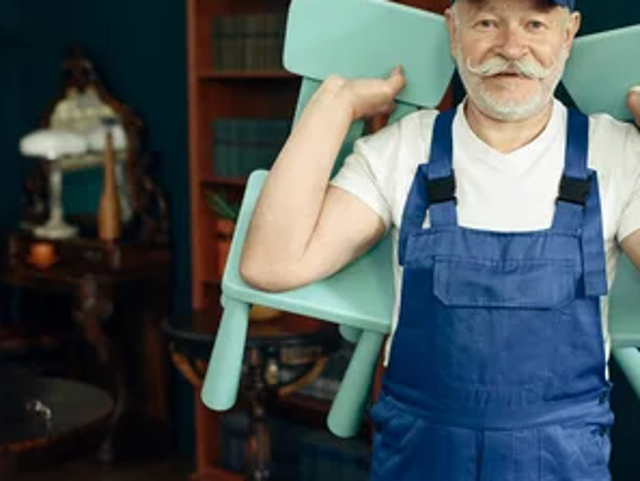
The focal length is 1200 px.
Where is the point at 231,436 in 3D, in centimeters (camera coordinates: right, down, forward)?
(-32, 70, 432)

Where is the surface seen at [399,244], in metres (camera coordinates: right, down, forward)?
(0.12, 0.01, 1.73)

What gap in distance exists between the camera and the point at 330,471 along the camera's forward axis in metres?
4.02

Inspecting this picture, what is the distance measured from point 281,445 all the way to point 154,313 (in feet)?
3.24

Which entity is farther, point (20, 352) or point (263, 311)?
point (20, 352)

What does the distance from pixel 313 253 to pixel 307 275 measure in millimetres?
32

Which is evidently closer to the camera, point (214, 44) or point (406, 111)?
point (406, 111)

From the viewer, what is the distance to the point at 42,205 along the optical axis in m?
5.40

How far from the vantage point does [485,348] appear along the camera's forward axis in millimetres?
1668

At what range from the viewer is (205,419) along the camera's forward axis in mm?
4406

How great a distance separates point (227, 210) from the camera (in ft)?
12.7

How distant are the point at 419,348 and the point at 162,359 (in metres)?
3.39

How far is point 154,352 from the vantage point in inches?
197

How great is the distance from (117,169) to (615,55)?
11.7 ft

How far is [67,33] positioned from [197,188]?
5.28 feet

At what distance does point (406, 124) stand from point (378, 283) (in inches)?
9.7

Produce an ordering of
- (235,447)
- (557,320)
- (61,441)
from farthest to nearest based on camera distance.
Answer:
(235,447), (61,441), (557,320)

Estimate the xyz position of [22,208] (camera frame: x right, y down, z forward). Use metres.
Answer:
(-1.38, -0.15, 5.72)

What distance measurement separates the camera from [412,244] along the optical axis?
170 centimetres

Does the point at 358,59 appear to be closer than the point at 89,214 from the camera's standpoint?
Yes

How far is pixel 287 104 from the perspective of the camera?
4358 millimetres

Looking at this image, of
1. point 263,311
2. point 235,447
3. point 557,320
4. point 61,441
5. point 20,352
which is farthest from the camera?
point 20,352

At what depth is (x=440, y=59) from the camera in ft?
6.05
